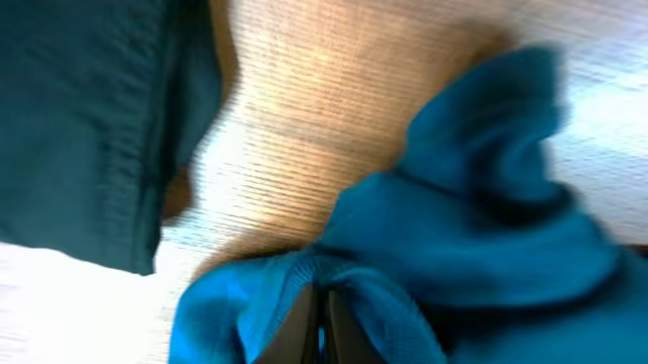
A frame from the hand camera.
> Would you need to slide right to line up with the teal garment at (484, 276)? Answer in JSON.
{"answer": true}
